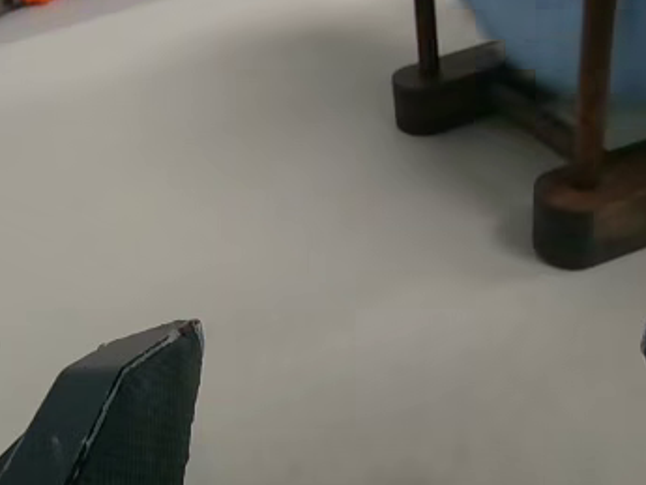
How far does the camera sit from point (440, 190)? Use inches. Its depth is about 9.5 in.
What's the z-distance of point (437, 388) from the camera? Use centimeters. 16.6 cm or so.
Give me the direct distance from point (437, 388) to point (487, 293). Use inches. I'd say 1.6 in.
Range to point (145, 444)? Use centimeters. Maybe 7.9 cm.
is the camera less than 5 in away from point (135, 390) Yep.
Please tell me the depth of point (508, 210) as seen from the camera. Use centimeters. About 22.8 cm from the camera.
